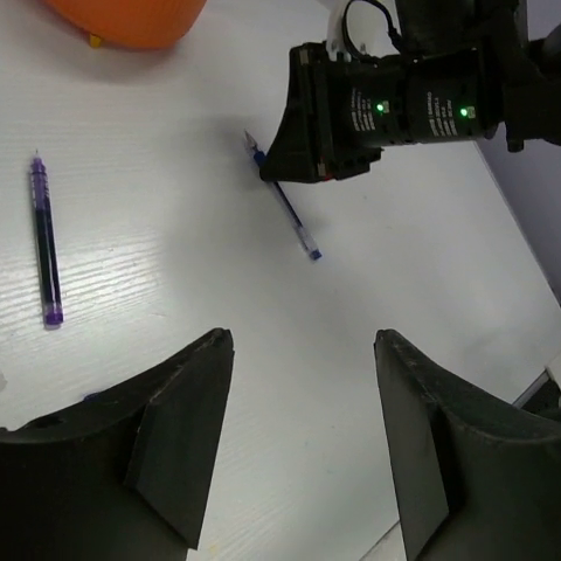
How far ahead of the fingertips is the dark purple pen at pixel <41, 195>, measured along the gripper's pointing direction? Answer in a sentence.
In the gripper's forward direction, the gap from the tips to the dark purple pen at pixel <41, 195> measures 14.9 centimetres.
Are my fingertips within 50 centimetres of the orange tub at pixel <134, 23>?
yes
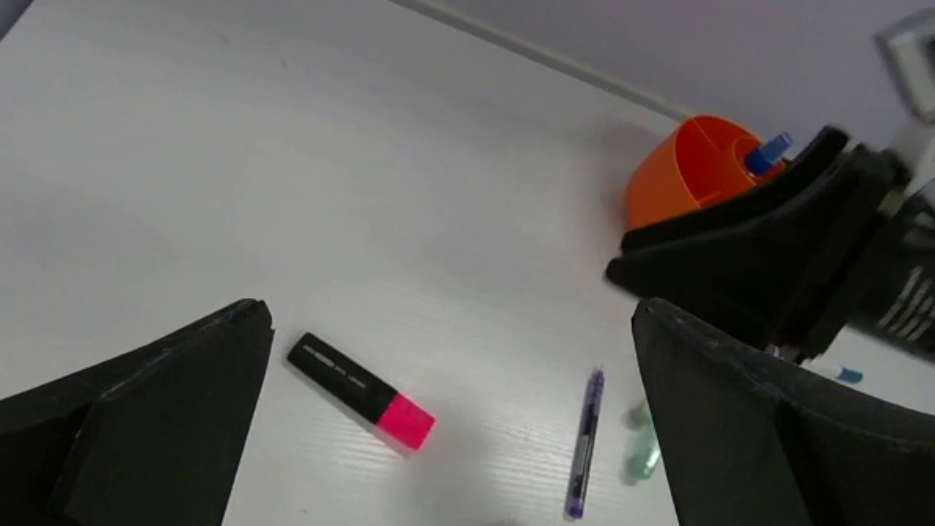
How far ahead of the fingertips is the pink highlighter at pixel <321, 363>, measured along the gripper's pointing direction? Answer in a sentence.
In the gripper's forward direction, the gap from the tips to the pink highlighter at pixel <321, 363> measures 10.5 centimetres.
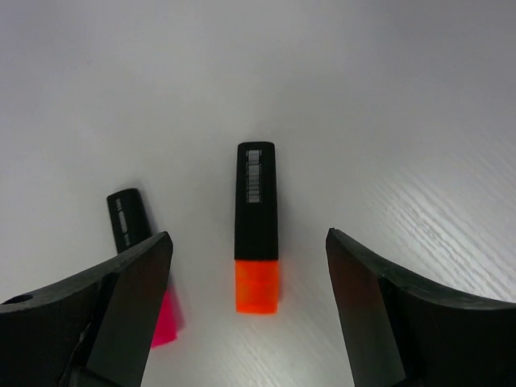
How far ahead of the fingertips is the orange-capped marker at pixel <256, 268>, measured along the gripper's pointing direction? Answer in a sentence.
In the gripper's forward direction, the gap from the tips to the orange-capped marker at pixel <256, 268> measures 0.7 centimetres.
